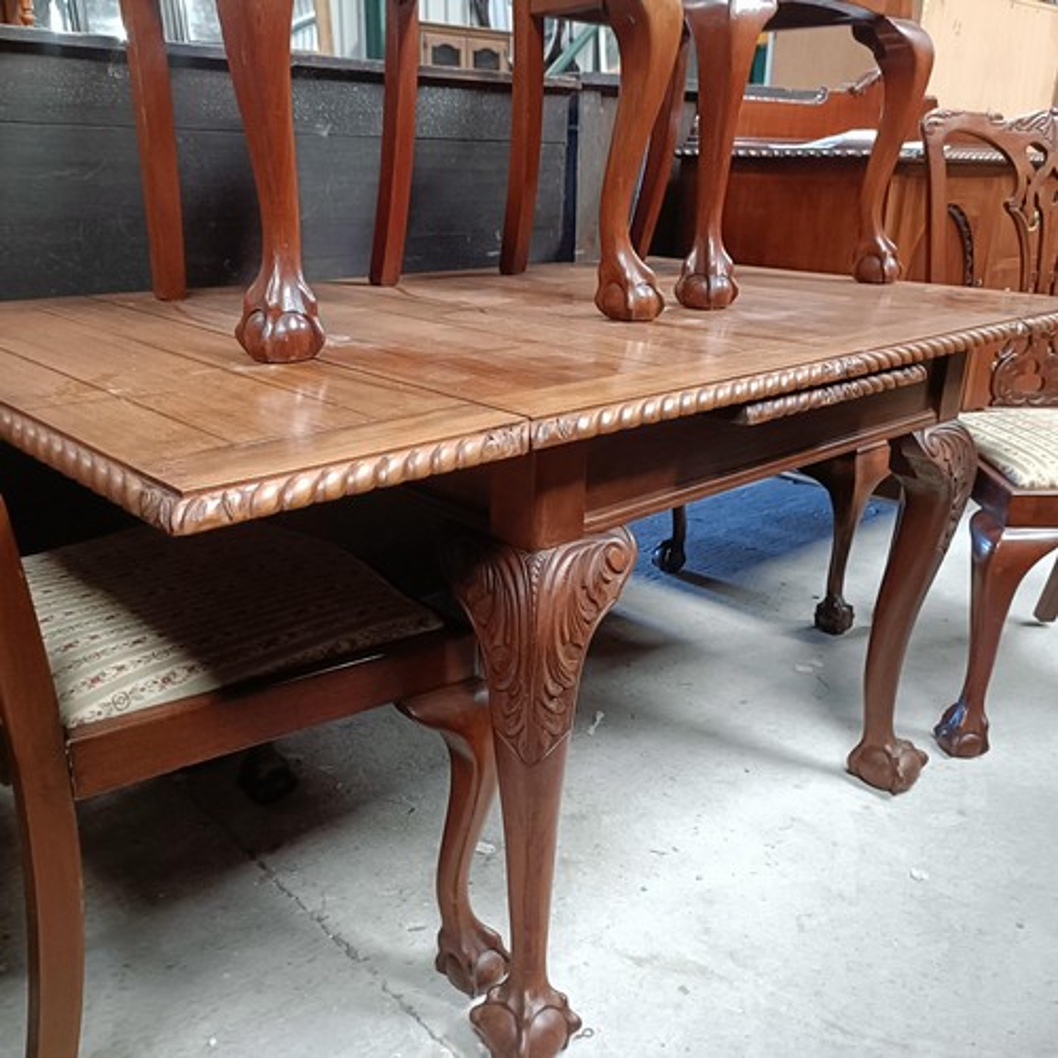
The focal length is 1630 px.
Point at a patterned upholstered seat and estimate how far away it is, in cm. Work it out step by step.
Position in the image: (206, 614)
Edge pixels: (41, 627), (434, 614)
Apparent size = sqrt((434 - 41)^2 + (627 - 614)^2) = 393 px
Physical size ≈ 42.2 cm
Depth = focal length * physical size / apparent size = 1630 * 42.2 / 393 = 175.0 cm
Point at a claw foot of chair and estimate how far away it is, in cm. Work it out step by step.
Position in the image: (280, 322)
Edge pixels: (278, 362), (282, 278)
Apparent size = sqrt((282 - 278)^2 + (362 - 278)^2) = 84 px
Physical size ≈ 8.7 cm
Depth = focal length * physical size / apparent size = 1630 * 8.7 / 84 = 168.8 cm
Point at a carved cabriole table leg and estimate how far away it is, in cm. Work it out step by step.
Position in the image: (908, 587)
Edge pixels: (874, 786), (942, 426)
Apparent size = sqrt((942 - 874)^2 + (786 - 426)^2) = 366 px
Physical size ≈ 50.5 cm
Depth = focal length * physical size / apparent size = 1630 * 50.5 / 366 = 224.9 cm
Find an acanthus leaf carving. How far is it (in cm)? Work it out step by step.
Position in the image: (538, 627)
Edge pixels: (519, 756), (549, 549)
Apparent size = sqrt((549 - 519)^2 + (756 - 549)^2) = 209 px
Physical size ≈ 21.4 cm
Depth = focal length * physical size / apparent size = 1630 * 21.4 / 209 = 166.9 cm
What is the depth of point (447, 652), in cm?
175.5
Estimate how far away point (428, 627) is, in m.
1.764
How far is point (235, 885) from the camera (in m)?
2.133
